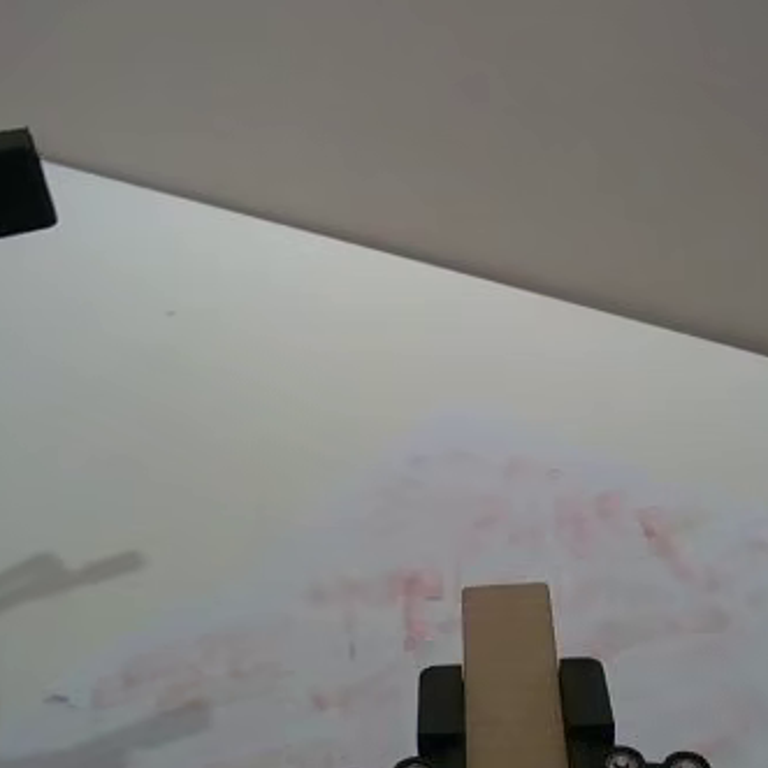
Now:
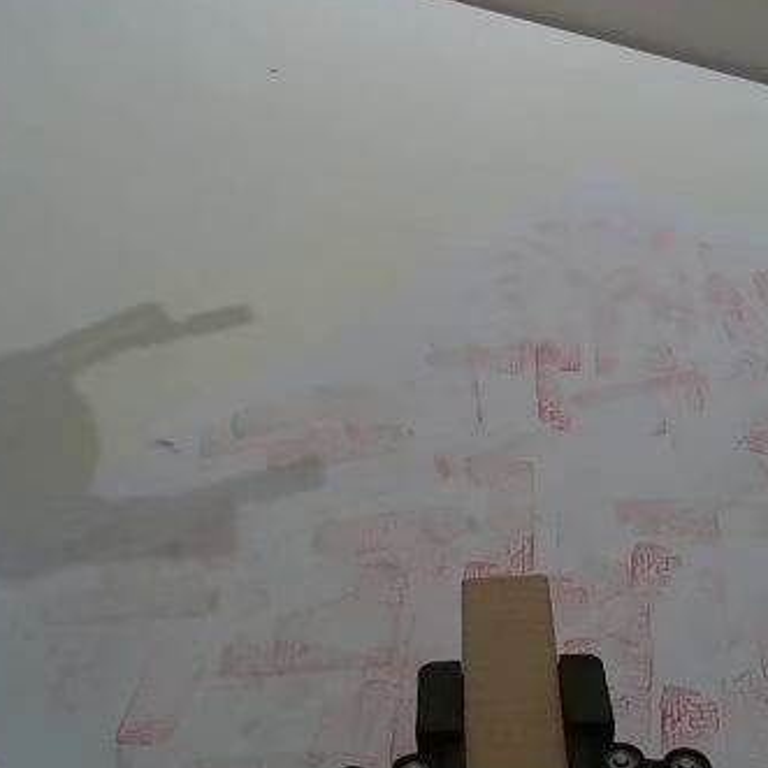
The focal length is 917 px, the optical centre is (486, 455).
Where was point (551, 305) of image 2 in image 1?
[416, 536]
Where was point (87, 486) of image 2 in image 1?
out of view
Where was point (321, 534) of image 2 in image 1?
out of view
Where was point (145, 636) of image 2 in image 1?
out of view
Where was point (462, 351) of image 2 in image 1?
[337, 586]
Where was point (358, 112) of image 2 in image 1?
[241, 356]
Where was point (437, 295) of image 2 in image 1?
[313, 533]
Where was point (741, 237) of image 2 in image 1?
[582, 462]
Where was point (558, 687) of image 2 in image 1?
on the gripper
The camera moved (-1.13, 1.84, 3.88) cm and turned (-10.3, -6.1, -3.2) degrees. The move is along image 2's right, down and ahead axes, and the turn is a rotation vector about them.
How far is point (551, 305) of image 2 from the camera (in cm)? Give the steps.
Same point in image 1: (416, 536)
Lens distortion: small
With the camera's turn undone = (416, 536) rotated by (10.3, 6.1, 3.2) degrees = (514, 369)
Disparity in y = 369 - 305 = 64 px
Pixels from centre = 369 - 455 = -86 px
Depth = (focal length · move down - pixels from centre · move ahead) / disparity = (917 · 1.84 - (-86) · 3.88) / 64 = (1687.28 - (-333.68)) / 64 = 2020.96 / 64 = 31.6 cm
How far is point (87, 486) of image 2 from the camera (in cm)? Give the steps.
Same point in image 1: out of view, so can't triangulate
Estimated depth ≈ 24.5 cm
